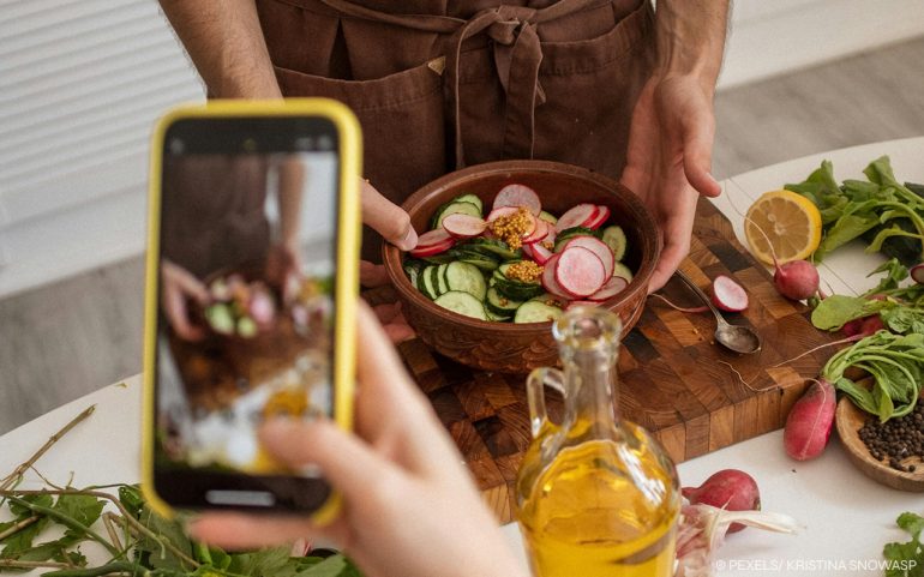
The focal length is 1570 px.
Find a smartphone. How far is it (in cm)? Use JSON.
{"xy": [247, 296], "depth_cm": 56.7}
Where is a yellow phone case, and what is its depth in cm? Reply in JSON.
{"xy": [343, 264], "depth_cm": 55.8}
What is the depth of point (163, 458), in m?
0.57
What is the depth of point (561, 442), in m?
0.66
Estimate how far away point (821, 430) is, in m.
0.78
